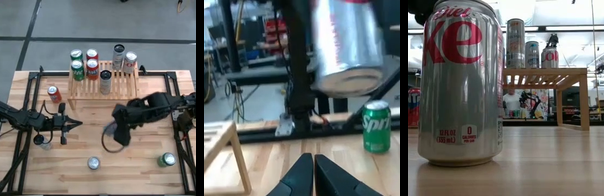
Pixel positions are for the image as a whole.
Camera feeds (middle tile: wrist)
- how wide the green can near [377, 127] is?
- about 0.06 m
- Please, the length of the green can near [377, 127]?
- about 0.13 m
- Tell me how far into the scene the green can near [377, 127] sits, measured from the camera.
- about 0.52 m
